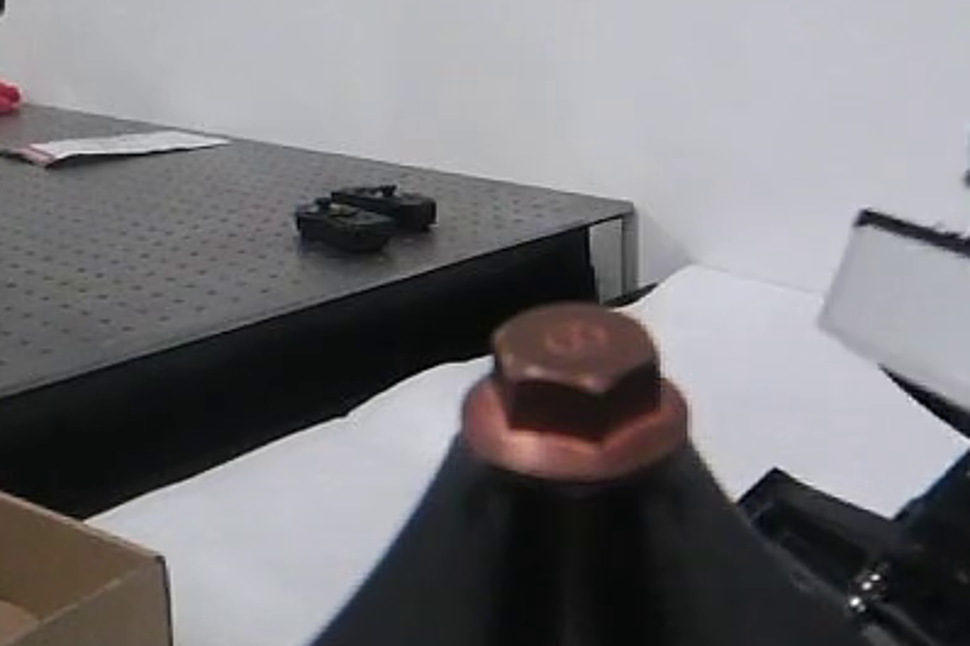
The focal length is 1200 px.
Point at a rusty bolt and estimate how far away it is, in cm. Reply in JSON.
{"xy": [573, 405], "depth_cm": 9.2}
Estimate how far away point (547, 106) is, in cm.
107.4
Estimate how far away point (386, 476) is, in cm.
64.9
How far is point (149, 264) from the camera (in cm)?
86.7
